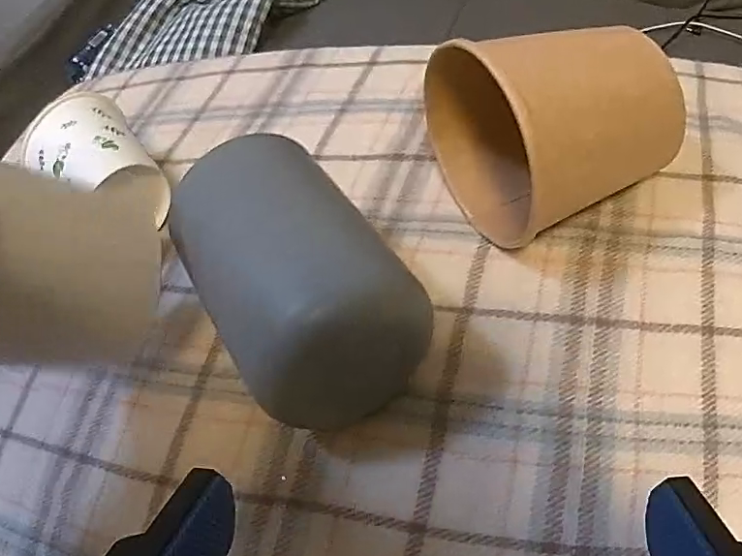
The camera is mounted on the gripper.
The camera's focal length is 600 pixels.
The direction the brown paper cup at pixel [541, 127] must move sideways to be horizontally centred in the image is left.
To reach the dark grey cup at pixel [322, 319], the brown paper cup at pixel [541, 127] would have to move horizontally in the image, toward the left.
Horizontally in the image, the white printed cup at pixel [84, 144] is, relative to the brown paper cup at pixel [541, 127], to the left.
the dark grey cup at pixel [322, 319] is the destination; in depth from the camera, the white printed cup at pixel [84, 144] goes closer
